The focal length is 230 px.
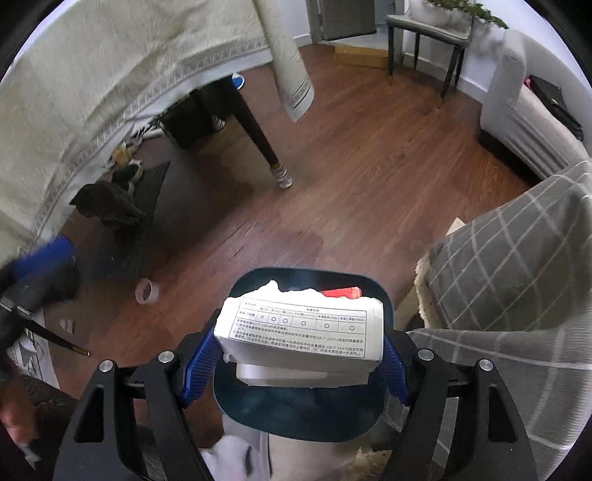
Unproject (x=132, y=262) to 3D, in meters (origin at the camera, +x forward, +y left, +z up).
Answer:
(0.709, 0.629, -0.047)

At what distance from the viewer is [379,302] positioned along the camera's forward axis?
9.8 centimetres

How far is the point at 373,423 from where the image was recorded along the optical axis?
203 mm

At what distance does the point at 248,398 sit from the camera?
307 millimetres

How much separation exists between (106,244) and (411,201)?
125.2cm

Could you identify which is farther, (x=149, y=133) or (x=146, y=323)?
(x=149, y=133)

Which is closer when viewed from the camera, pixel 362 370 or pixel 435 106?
pixel 362 370

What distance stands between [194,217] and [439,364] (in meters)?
0.797

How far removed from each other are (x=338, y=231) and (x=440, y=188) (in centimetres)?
40.2

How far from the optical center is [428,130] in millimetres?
755

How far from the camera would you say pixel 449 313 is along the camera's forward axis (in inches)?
7.96

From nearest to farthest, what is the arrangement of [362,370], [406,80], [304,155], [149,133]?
[362,370] → [304,155] → [406,80] → [149,133]

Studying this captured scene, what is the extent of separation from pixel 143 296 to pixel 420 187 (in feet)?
3.274

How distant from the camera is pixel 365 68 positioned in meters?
1.055

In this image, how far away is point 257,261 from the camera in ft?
2.075

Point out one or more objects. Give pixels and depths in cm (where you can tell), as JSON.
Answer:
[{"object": "bin", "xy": [296, 414]}, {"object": "white printed box", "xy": [301, 333], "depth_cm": 9.4}, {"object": "plaid sofa", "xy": [518, 266]}, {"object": "pencil", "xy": [63, 342]}, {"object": "tape roll", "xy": [147, 291], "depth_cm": 64.3}]

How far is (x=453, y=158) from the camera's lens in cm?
68.1

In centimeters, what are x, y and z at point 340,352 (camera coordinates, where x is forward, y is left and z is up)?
(8.6, -1.9, -4.3)
